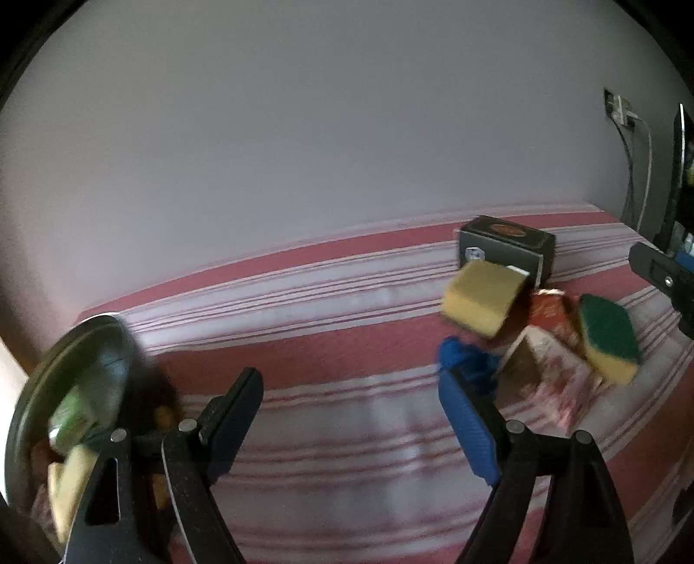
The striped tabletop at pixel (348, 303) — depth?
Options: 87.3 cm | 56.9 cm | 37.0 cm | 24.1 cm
24.1 cm
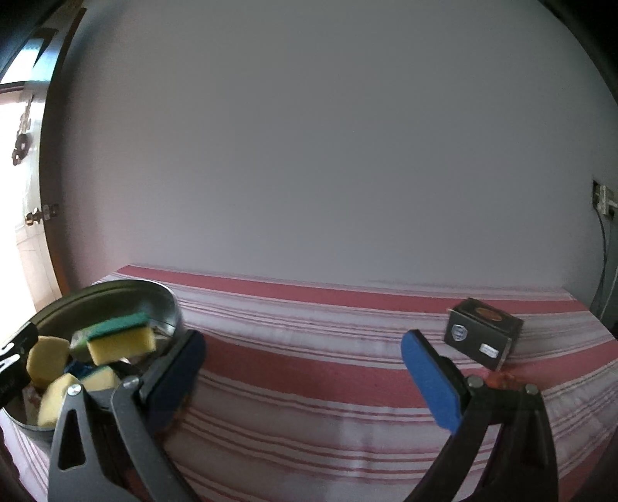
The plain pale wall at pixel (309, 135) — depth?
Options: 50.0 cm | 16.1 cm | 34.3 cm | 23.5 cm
34.3 cm
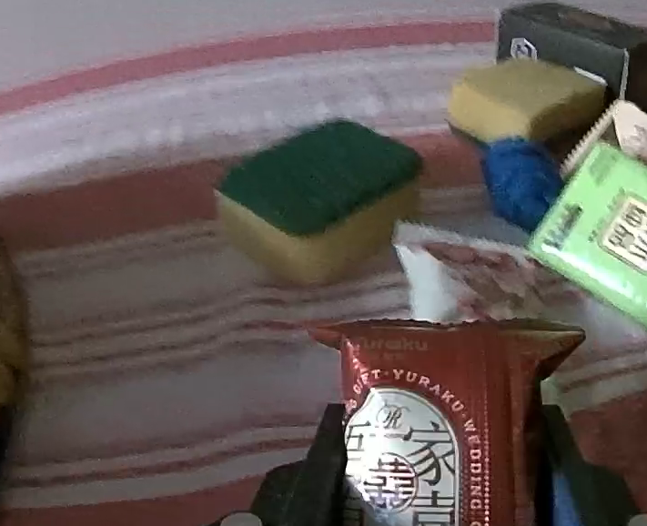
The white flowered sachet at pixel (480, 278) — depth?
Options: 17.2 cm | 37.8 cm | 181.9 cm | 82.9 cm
17.2 cm
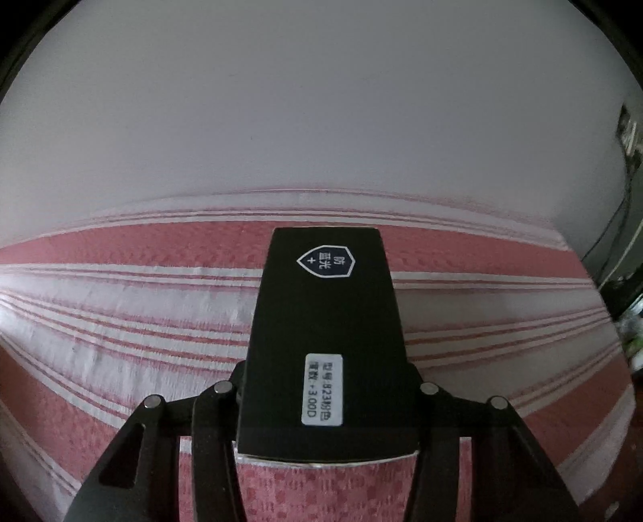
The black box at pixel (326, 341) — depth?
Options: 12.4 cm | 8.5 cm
8.5 cm
